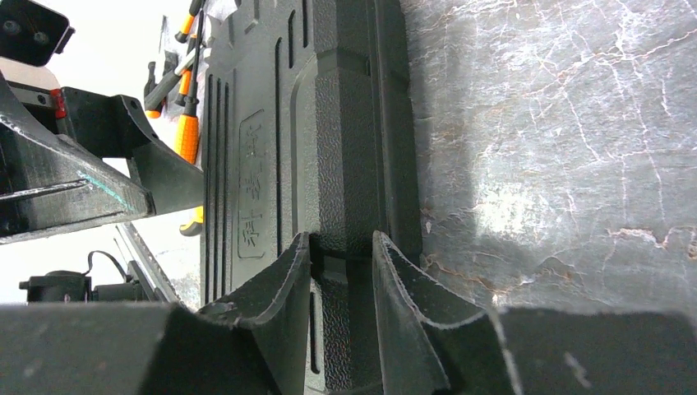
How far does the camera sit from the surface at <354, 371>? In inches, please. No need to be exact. Maybe 5 inches.
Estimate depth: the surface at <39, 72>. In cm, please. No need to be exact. 25 centimeters, roughly.
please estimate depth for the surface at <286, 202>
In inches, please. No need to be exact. 7 inches, roughly.
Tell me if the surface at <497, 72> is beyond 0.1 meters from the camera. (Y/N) Y
